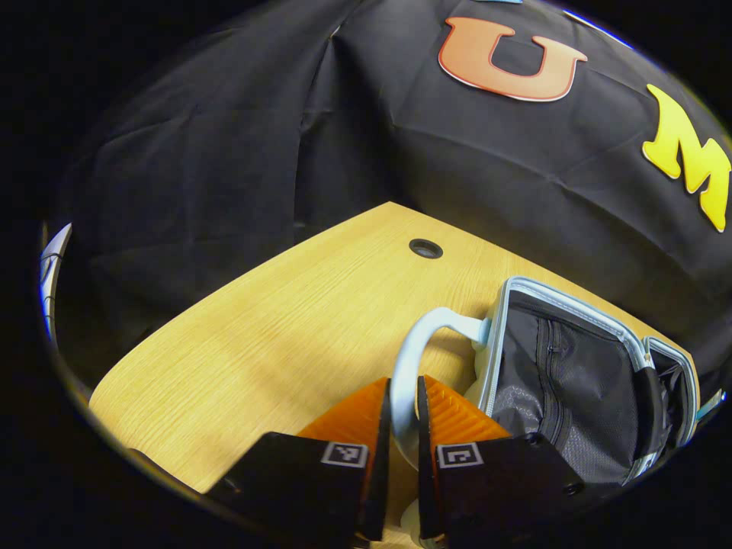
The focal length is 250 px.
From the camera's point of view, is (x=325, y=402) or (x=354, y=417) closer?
(x=354, y=417)

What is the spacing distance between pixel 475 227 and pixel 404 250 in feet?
0.494

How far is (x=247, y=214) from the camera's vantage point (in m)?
0.466

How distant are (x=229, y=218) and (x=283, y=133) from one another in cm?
22.8

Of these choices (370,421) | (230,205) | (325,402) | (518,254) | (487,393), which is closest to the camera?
(370,421)

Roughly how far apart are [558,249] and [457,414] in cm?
36.4

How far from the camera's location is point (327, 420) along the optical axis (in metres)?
0.087

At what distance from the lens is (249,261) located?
51.2 centimetres

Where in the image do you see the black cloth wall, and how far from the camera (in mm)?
(232, 152), 384 mm

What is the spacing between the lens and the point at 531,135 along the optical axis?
0.233 metres

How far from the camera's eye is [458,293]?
25.8 centimetres

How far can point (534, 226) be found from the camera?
0.303 m

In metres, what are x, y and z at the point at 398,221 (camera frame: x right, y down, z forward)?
(0.049, -0.094, 0.367)

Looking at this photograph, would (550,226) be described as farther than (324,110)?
No

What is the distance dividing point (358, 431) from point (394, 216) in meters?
0.353

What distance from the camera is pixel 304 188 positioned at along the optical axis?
479mm

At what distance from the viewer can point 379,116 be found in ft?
1.101

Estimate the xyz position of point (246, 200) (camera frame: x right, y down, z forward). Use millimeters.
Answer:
(-262, -175, 450)

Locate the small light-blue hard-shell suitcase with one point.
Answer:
[574, 374]
